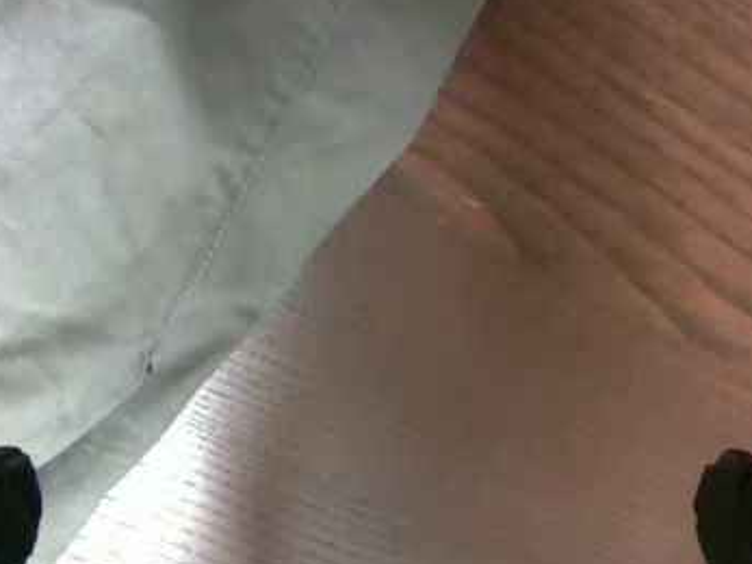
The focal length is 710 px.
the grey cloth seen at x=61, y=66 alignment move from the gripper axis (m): left: 0.076, then up: 0.034
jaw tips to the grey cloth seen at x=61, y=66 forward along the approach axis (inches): 4.1
